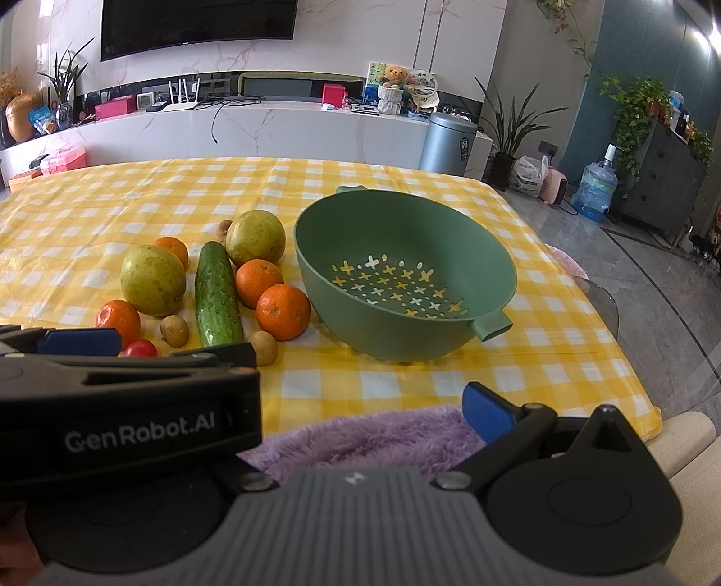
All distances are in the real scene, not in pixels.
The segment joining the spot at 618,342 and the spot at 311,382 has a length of 132 cm.
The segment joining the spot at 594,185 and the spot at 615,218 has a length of 47 cm.
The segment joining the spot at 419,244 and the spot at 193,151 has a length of 174 cm.
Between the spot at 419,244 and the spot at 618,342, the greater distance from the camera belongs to the spot at 618,342.
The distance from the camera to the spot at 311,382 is 26 cm.
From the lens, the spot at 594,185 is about 183 cm away.
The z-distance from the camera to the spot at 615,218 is 204 cm.
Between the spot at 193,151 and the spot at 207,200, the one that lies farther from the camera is the spot at 193,151.
